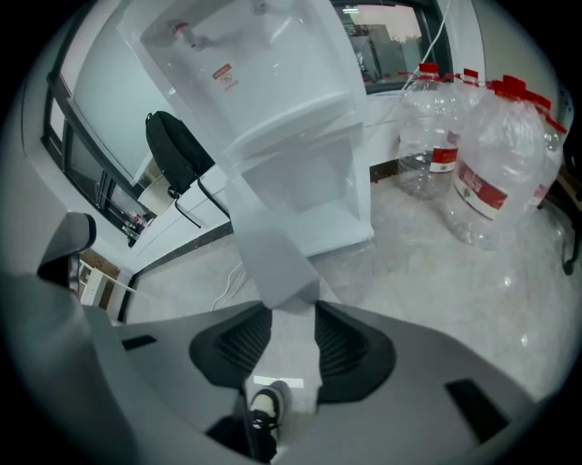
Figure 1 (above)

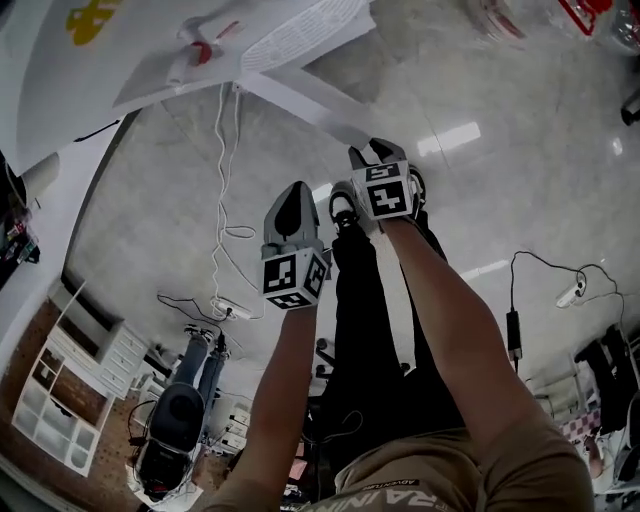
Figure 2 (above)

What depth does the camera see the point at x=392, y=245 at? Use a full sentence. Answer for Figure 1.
The picture puts the point at x=392, y=245 at a depth of 42.8 cm.

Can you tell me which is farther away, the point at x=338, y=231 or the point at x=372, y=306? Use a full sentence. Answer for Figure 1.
For the point at x=338, y=231 versus the point at x=372, y=306, the deeper object is the point at x=338, y=231.

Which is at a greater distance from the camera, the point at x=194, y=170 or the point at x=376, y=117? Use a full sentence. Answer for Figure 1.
Between the point at x=194, y=170 and the point at x=376, y=117, the more distant from the lens is the point at x=194, y=170.

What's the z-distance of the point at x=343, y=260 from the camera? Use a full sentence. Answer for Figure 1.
The picture puts the point at x=343, y=260 at a depth of 47.4 cm.

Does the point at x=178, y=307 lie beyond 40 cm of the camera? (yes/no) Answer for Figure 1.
yes

